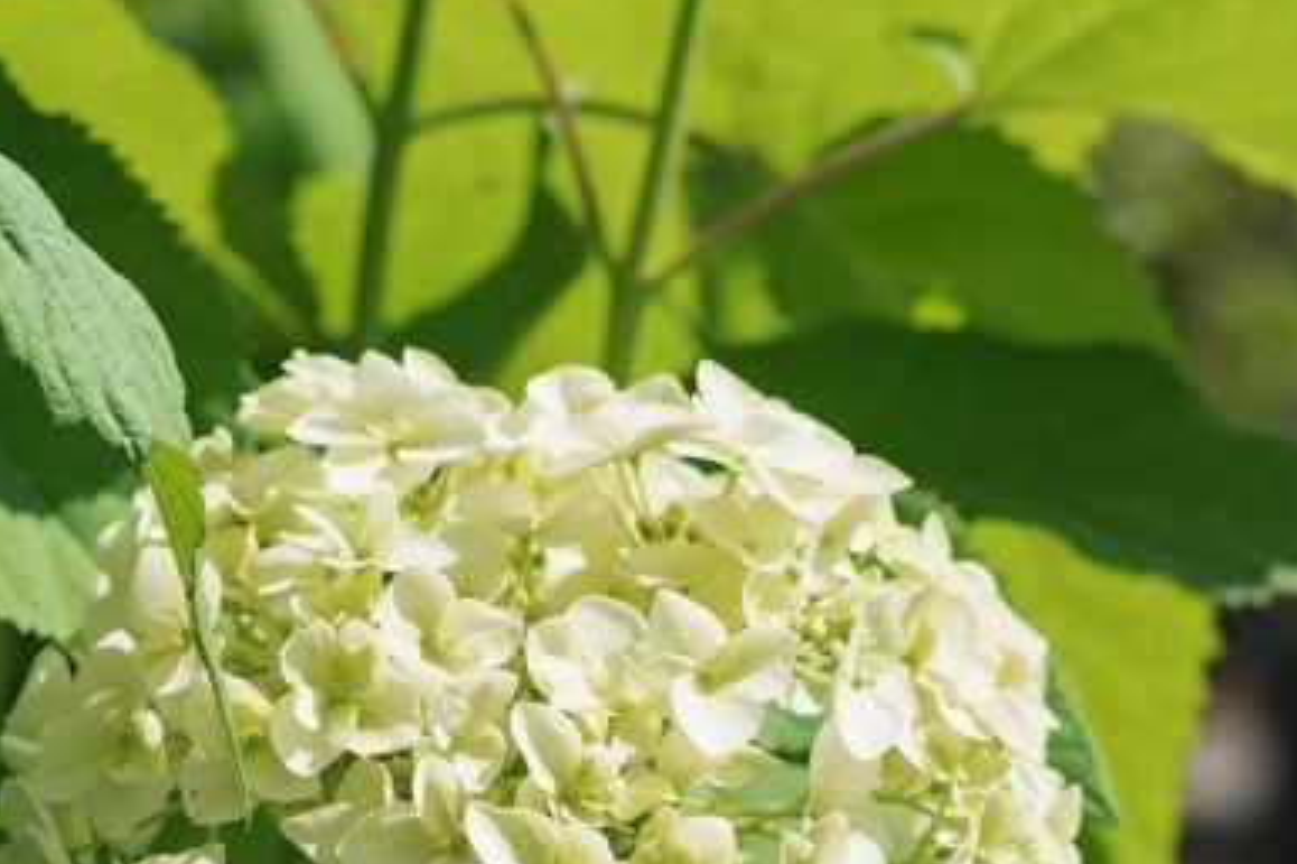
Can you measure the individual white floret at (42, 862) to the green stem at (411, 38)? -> about 22.7 centimetres
